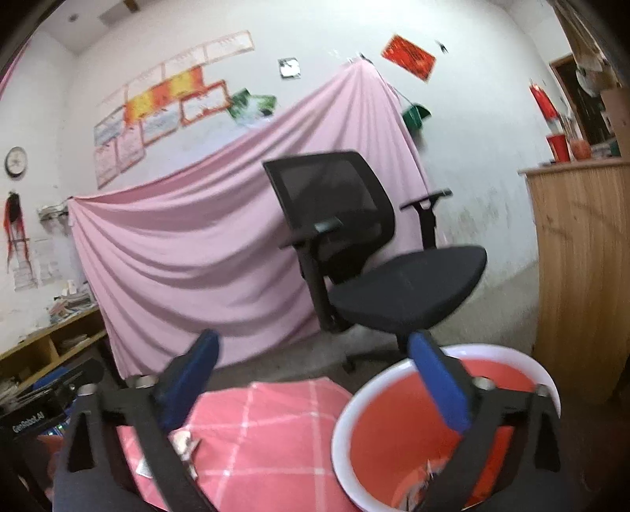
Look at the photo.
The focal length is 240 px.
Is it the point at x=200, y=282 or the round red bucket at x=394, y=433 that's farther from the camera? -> Comparing the round red bucket at x=394, y=433 and the point at x=200, y=282, the more distant object is the point at x=200, y=282.
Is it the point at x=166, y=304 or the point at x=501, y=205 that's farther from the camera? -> Comparing the point at x=501, y=205 and the point at x=166, y=304, the more distant object is the point at x=501, y=205.
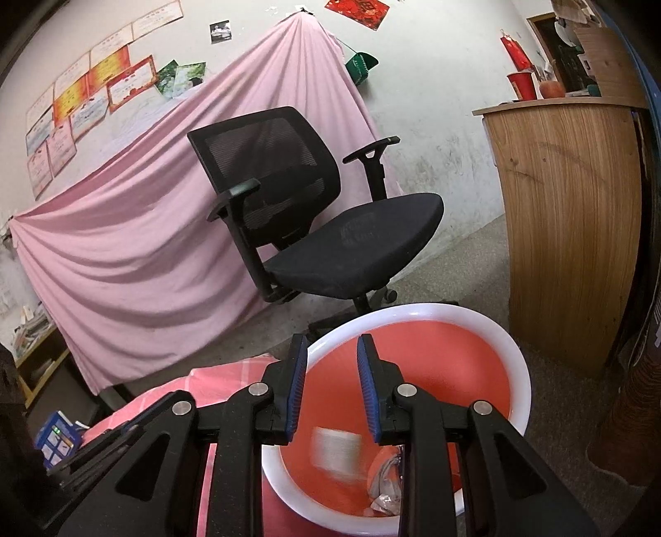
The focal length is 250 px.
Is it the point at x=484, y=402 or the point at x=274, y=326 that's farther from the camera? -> Comparing the point at x=274, y=326 and the point at x=484, y=402, the more distant object is the point at x=274, y=326.
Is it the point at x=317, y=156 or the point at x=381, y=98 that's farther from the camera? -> Comparing the point at x=381, y=98 and the point at x=317, y=156, the more distant object is the point at x=381, y=98.
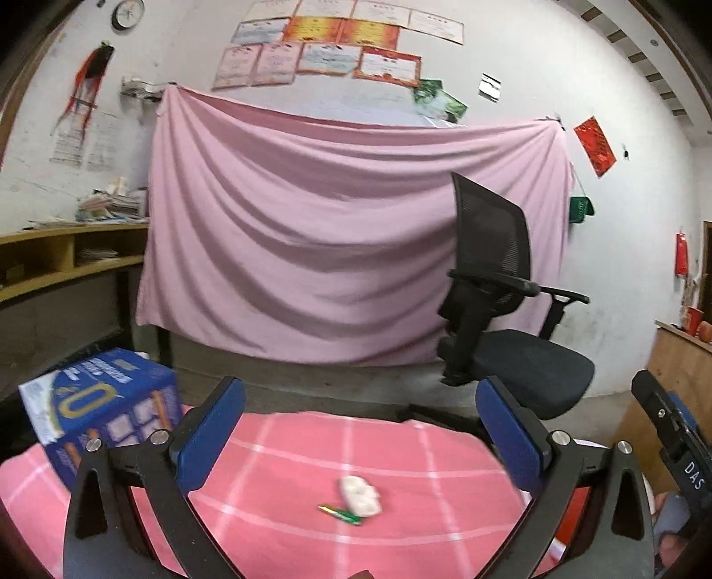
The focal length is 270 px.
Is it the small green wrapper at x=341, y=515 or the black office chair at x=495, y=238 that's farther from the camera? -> Comparing the black office chair at x=495, y=238 and the small green wrapper at x=341, y=515, the more distant object is the black office chair.
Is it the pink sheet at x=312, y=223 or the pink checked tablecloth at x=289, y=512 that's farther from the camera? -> Comparing the pink checked tablecloth at x=289, y=512 and the pink sheet at x=312, y=223, the more distant object is the pink sheet.
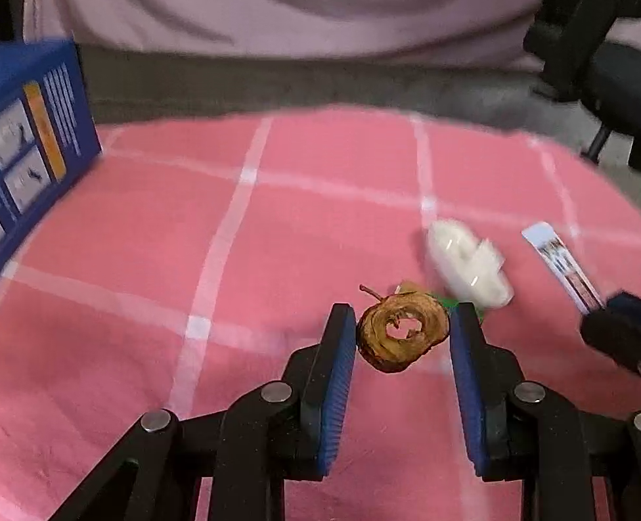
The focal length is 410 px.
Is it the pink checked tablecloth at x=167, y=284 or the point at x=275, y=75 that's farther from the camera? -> Comparing the point at x=275, y=75 and the pink checked tablecloth at x=167, y=284, the more distant object is the point at x=275, y=75.
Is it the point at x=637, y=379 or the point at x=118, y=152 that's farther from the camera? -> Comparing the point at x=118, y=152 and the point at x=637, y=379, the more distant object is the point at x=118, y=152.
